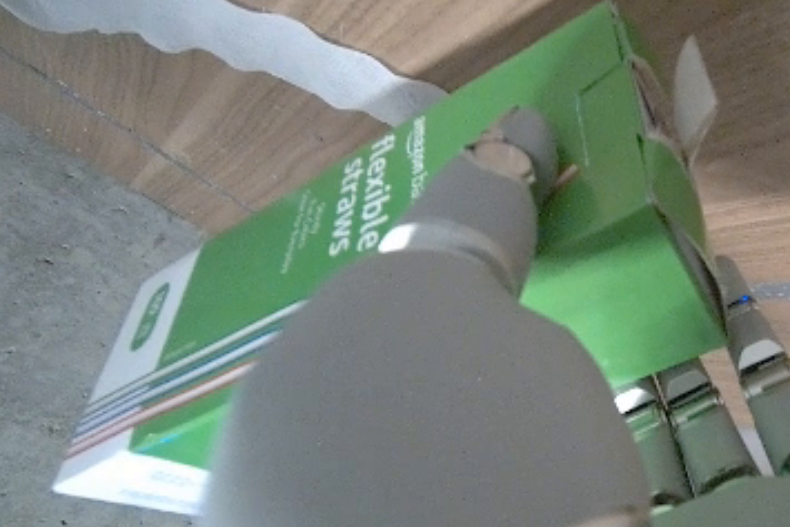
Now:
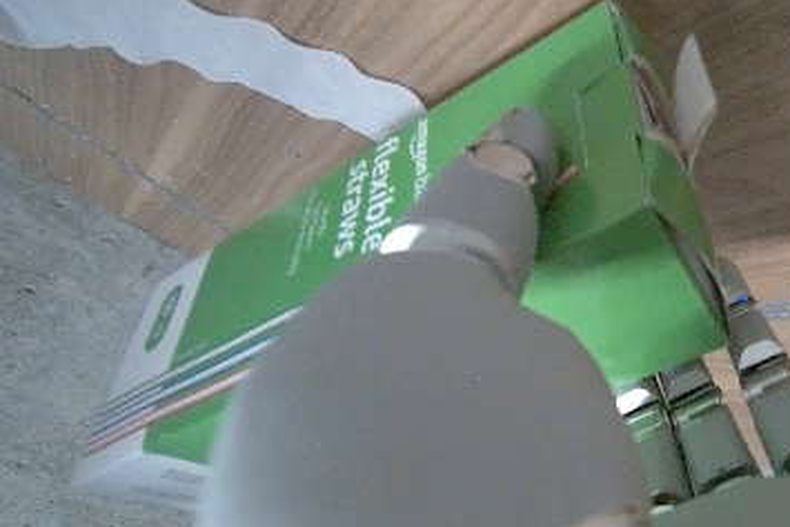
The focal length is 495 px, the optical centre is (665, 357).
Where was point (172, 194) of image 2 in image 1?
[186, 169]
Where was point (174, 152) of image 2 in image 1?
[193, 130]
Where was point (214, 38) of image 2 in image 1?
[244, 32]
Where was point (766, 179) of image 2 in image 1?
[765, 176]
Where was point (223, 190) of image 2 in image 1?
[240, 167]
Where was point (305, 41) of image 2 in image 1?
[336, 39]
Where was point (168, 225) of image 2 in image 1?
[179, 197]
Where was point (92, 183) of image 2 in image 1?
[103, 155]
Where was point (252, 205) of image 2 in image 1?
[268, 182]
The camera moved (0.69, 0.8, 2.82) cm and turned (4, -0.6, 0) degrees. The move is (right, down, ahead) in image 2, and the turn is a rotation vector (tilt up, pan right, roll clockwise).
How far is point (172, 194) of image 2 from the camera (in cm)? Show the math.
In image 1: (186, 169)
Lens distortion: small, but non-square pixels can throw off triangulation
Estimated depth ≈ 48.3 cm
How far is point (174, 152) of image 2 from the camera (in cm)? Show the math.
In image 1: (193, 130)
Lens distortion: small, but non-square pixels can throw off triangulation
Estimated depth ≈ 40.4 cm
